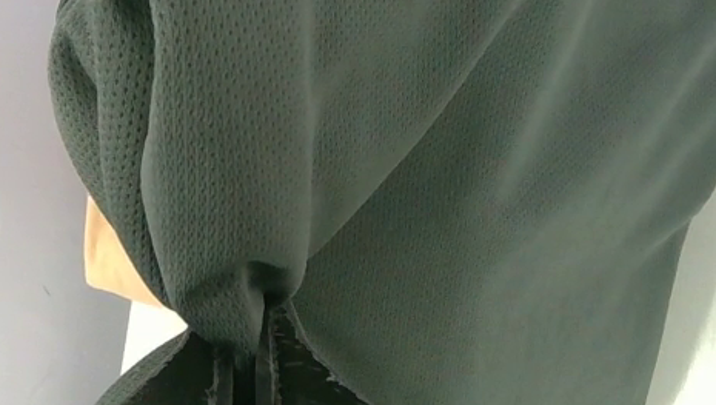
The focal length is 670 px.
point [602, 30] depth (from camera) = 17.3 cm.
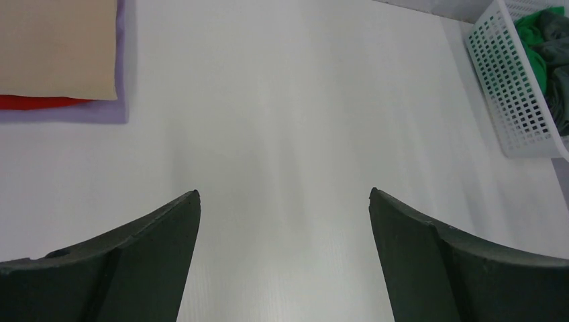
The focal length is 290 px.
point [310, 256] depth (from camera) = 36.5 cm.
